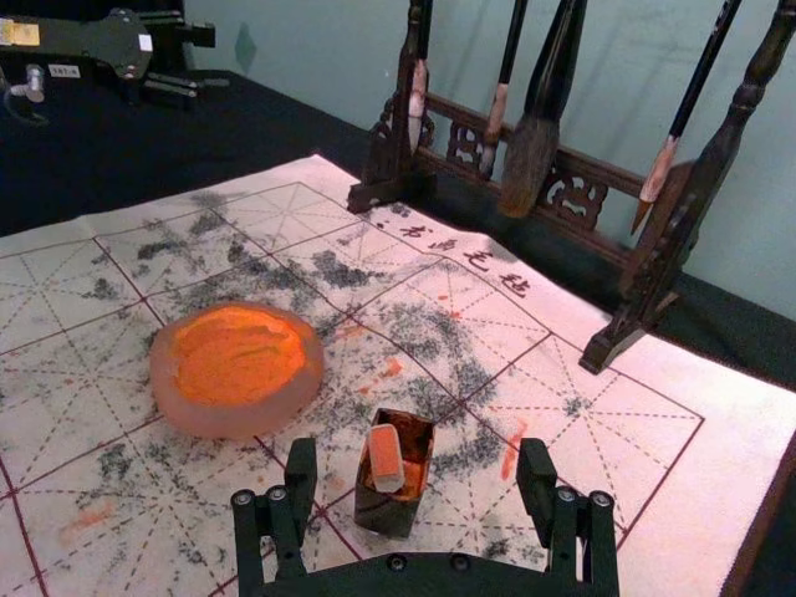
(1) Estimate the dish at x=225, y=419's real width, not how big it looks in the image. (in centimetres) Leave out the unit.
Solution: 9
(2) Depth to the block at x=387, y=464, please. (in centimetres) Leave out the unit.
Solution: 17
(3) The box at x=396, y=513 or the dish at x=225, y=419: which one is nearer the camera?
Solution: box
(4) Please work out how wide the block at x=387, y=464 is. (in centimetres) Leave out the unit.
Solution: 1
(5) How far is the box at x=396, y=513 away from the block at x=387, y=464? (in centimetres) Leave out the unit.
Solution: 4
